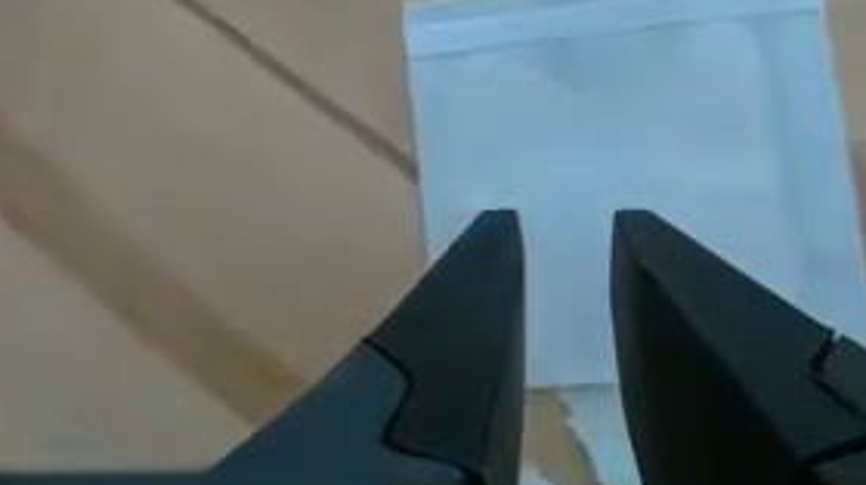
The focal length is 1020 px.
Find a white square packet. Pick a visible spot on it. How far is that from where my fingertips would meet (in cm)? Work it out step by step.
Where the fingertips would meet: pixel (590, 269), depth ≈ 10.9 cm
White square packet: pixel (617, 94), depth ≈ 15.1 cm
Ahead = object depth - fingertip depth = 15.1 - 10.9 = 4.2 cm
Right of the fingertips ≈ 0.8 cm
Down from the fingertips ≈ -1.9 cm
Total distance = √(ahead² + right² + down²) = √(4.2² + 0.8² + (-1.9)²) = 4.7 cm
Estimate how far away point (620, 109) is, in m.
0.151
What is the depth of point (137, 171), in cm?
15.5
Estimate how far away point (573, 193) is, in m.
0.149
